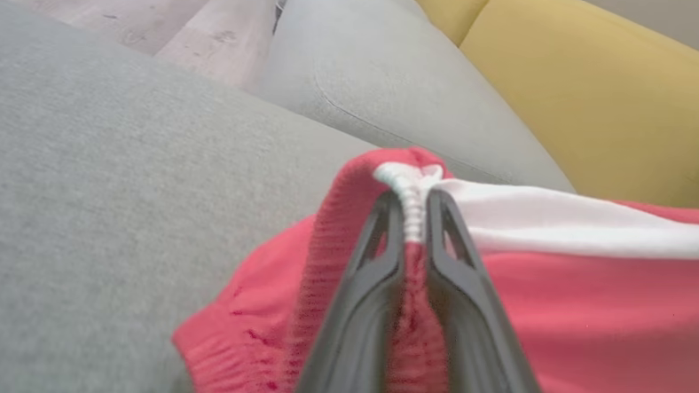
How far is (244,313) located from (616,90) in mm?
914

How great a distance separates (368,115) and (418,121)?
0.268ft

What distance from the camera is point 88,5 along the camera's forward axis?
1198 millimetres

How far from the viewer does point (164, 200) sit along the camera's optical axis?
0.227 metres

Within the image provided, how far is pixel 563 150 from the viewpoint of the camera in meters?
0.900

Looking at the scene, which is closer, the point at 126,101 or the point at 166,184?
the point at 166,184

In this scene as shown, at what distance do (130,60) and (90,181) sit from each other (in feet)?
0.518

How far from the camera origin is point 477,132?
0.677 metres

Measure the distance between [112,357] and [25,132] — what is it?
12.8 centimetres

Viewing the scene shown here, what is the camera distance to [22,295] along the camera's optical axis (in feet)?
0.542

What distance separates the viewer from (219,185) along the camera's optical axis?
9.96 inches

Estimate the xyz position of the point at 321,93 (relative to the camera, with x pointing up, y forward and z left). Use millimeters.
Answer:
(138, 585, 36)

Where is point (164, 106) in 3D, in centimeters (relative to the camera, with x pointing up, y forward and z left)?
(5.9, 29.8, 11.9)

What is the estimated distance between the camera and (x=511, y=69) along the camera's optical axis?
1213 millimetres

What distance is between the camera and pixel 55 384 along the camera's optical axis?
0.492 ft

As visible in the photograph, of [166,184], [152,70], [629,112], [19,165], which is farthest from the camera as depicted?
[629,112]

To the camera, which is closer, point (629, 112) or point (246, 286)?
point (246, 286)

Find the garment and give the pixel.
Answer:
[625,310]
